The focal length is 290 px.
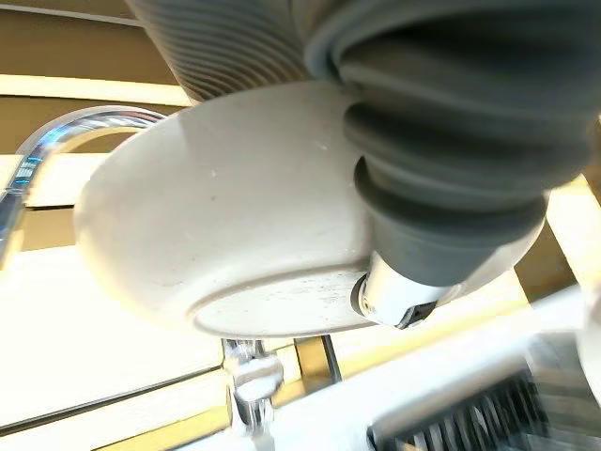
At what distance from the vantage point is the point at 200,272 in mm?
91

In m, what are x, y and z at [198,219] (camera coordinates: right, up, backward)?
(-0.031, 0.007, -0.084)

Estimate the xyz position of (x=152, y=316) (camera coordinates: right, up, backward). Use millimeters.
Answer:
(-59, -28, -113)

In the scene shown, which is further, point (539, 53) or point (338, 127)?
point (338, 127)

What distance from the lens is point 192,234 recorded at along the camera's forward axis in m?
0.09

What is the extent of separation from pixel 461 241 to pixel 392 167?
0.084 feet

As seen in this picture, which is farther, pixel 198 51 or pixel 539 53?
pixel 198 51

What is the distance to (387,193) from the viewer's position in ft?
0.23

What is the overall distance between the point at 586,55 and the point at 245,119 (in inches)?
2.72

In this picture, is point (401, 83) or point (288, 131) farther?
point (288, 131)

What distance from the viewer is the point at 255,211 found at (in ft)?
0.27

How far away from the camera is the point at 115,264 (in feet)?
0.32

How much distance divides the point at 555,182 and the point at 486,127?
2.3cm

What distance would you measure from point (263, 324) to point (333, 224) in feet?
0.39

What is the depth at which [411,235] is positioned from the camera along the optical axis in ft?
0.23

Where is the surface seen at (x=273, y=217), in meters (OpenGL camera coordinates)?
(-0.009, 0.007, -0.082)

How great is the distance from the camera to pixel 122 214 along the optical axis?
0.09 m

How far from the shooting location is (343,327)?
9.04 inches

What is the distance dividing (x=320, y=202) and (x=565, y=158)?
54mm

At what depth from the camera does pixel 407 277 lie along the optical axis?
9.1 centimetres
